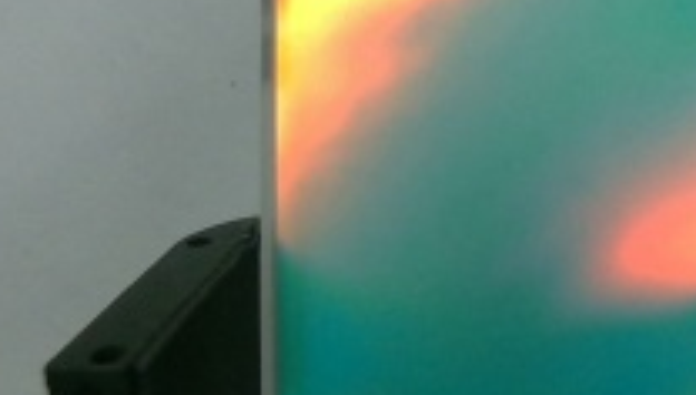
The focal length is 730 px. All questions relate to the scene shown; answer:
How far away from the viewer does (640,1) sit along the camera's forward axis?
7.1 cm

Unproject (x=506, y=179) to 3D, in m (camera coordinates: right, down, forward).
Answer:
(0.017, -0.002, 0.074)

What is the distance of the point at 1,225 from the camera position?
0.172 m

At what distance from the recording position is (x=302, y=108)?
0.079 metres

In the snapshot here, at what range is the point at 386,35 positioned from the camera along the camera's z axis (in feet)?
0.252

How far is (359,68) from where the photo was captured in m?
0.078

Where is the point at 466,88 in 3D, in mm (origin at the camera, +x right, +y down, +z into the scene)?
(12, -11, 75)

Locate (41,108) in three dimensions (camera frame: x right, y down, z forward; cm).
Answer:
(-6.7, -2.0, 17.9)

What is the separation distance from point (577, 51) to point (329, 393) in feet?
0.146

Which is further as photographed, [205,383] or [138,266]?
[138,266]

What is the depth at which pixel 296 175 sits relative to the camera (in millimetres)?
79

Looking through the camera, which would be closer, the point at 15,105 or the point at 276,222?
the point at 276,222

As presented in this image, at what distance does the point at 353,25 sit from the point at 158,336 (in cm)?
3.6

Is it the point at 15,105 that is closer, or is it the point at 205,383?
the point at 205,383

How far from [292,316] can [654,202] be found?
0.040 metres

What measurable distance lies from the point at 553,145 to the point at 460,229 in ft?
0.043

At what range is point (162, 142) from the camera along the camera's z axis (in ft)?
0.559

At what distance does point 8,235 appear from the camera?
0.561 ft

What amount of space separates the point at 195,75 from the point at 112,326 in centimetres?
10.7

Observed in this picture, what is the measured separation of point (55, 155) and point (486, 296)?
12.8 cm

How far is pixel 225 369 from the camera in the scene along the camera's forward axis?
3.21 inches
